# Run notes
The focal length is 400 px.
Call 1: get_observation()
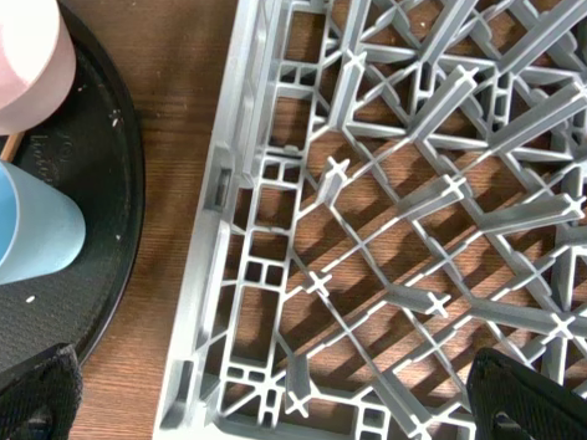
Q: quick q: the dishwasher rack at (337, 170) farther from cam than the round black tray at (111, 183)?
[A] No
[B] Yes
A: [A] No
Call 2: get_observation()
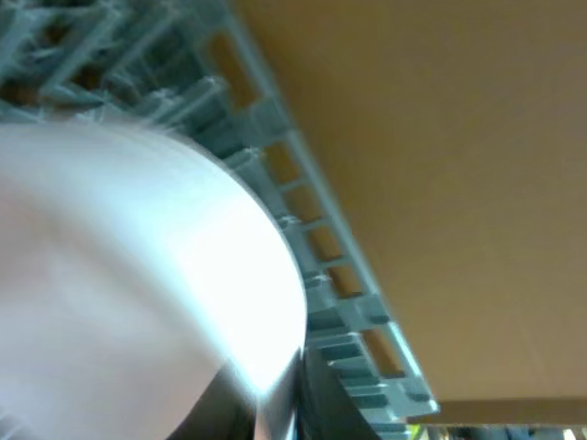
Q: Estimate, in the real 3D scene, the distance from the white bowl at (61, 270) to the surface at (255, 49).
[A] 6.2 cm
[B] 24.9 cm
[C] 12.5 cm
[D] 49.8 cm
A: [B] 24.9 cm
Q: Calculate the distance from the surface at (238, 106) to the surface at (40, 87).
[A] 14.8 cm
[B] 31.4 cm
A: [A] 14.8 cm
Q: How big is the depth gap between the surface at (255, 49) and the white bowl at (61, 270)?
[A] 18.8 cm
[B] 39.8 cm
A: [A] 18.8 cm
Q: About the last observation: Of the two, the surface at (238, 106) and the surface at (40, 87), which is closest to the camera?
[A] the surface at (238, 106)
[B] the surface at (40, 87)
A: [B] the surface at (40, 87)
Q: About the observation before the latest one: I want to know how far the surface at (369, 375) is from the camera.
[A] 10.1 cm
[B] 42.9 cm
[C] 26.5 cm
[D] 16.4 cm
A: [C] 26.5 cm
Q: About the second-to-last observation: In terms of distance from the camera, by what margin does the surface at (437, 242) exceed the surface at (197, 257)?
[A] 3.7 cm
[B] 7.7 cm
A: [B] 7.7 cm
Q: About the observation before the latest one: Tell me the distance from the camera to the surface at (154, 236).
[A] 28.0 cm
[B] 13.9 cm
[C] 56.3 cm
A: [A] 28.0 cm
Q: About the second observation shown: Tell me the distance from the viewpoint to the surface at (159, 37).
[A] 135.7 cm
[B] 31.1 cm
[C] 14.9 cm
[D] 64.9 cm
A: [B] 31.1 cm
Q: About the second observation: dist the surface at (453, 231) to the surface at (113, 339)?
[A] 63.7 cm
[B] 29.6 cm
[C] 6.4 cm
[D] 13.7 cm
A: [B] 29.6 cm
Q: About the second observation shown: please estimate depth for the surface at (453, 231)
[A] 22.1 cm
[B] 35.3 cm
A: [B] 35.3 cm
